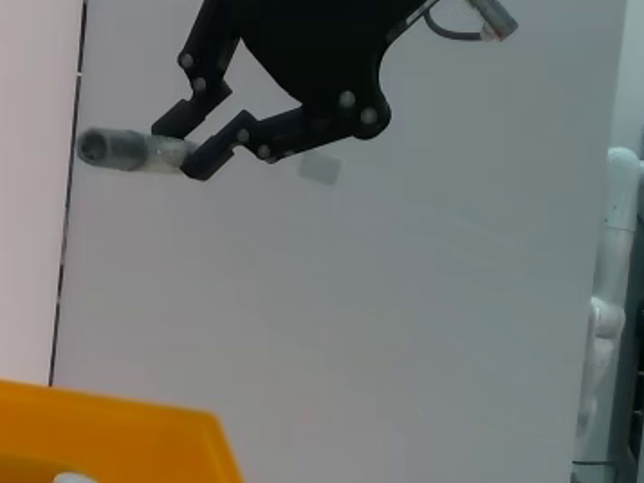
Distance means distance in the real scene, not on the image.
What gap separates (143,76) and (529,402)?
0.38 meters

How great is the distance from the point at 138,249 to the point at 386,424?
0.764ft

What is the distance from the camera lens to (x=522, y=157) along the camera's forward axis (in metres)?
0.78

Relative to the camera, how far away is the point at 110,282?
84.9 cm

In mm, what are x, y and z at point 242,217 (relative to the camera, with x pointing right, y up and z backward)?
(-60, 18, -825)

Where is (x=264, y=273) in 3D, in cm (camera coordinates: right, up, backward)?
(-4.3, -2.4, -82.0)

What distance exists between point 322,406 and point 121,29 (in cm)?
32.6

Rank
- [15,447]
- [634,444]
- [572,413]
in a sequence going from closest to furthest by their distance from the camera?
1. [15,447]
2. [572,413]
3. [634,444]

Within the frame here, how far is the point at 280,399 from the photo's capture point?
81.6 cm

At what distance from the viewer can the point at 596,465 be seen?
8.285ft

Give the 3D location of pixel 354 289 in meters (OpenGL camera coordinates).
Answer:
(0.024, -0.035, -0.803)

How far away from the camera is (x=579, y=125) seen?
0.77 metres

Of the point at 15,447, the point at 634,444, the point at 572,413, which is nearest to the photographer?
the point at 15,447

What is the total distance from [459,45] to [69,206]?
12.68 inches

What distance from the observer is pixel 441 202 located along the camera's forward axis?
78.9 centimetres

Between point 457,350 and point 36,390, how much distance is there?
33.5 cm

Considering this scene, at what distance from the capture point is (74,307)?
33.69 inches

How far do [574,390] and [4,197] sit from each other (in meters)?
0.42

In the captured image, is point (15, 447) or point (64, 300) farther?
point (64, 300)

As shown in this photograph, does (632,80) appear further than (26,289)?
Yes

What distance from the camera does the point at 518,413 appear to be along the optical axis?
0.78 m

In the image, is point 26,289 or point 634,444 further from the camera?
point 634,444

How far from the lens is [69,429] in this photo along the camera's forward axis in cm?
54.4
